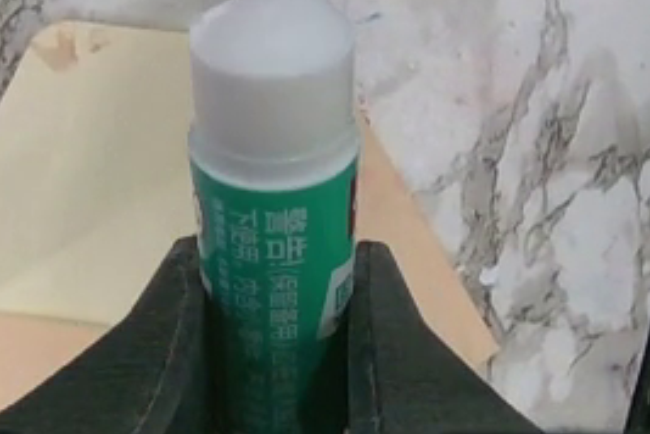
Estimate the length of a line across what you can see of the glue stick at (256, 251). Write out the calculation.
Physical size ≈ 1.7 cm
Endpoints: (200, 251), (351, 251)
Size in the image = 351 - 200 = 151 px
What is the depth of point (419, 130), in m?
0.350
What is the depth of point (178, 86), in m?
0.324
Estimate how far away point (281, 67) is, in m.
0.091
